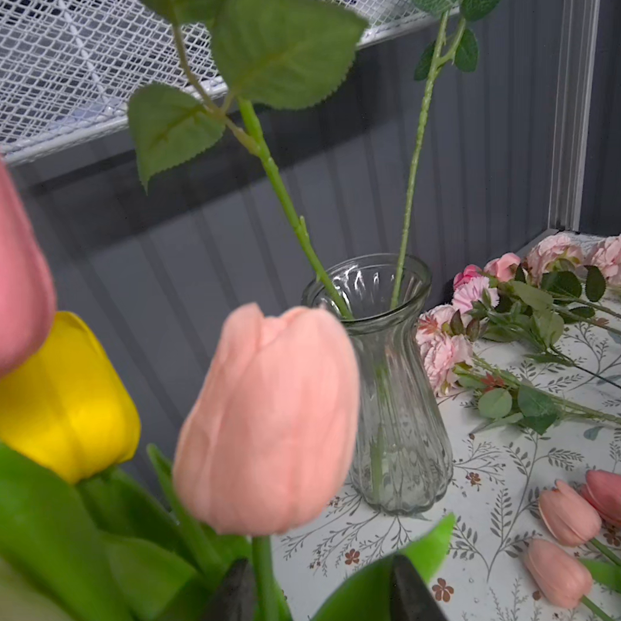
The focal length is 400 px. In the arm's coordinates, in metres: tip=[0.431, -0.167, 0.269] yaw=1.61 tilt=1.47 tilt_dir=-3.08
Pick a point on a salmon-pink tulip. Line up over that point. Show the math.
Salmon-pink tulip: pixel (266, 421)
Going straight down, the gripper lands at: (317, 574)
Gap right in the image ≈ 0.005 m, after correcting for the viewing angle (in raw pixels, the point is left of the landing spot)
Gap up in the image ≈ -0.001 m
Image right, in the arm's axes = (cos(yaw), sin(yaw)) = (cos(1.61), sin(1.61)) = (-0.039, 0.999)
Image up, in the arm's axes = (-sin(yaw), cos(yaw)) = (-0.999, -0.039)
Move = gap right × image right + gap up × image up = 0.005 × (-0.039, 0.999) + (-0.001) × (-0.999, -0.039) = (0.001, 0.005) m
Goal = tip + move = (0.431, -0.167) + (0.001, 0.005) = (0.432, -0.162) m
Distance to move = √(0.001² + 0.005²) = 0.005 m
Lined up before moving (within 0.02 m)? 0.005 < 0.02, so yes
